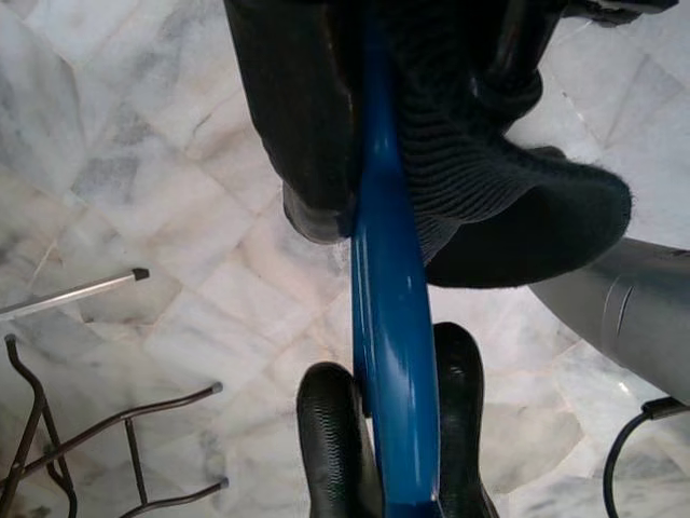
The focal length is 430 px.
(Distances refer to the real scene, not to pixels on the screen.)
**Please give distance of the spot at (209, 498) from the spot at (464, 334). Reply in plain English.**
Roughly 152.5 cm in a straight line.

**What's the distance to the spot at (194, 335) from the camera position? Reply in plain English.**
Looks like 106.0 cm.

**What's the front-to-back distance from the spot at (464, 334) to the spot at (178, 104), relative to the camera? Reply in plain English.**
The spot at (178, 104) is 70.4 cm farther back.

**Compute the depth of the spot at (658, 69) in camera coordinates. Reply in plain English.**
The camera is 67.2 cm from the spot at (658, 69).

